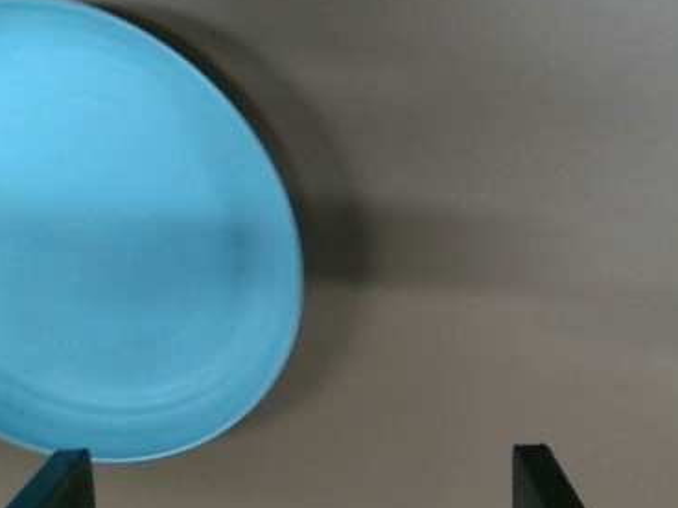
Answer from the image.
(1) Identify whether the blue plate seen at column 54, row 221 is left or right of the gripper in the image.
A: right
B: left
Solution: B
(2) How far past the fingertips, in the pointing direction, is the blue plate?
A: 6 inches
B: 11 inches
C: 41 inches
D: 21 inches
Solution: A
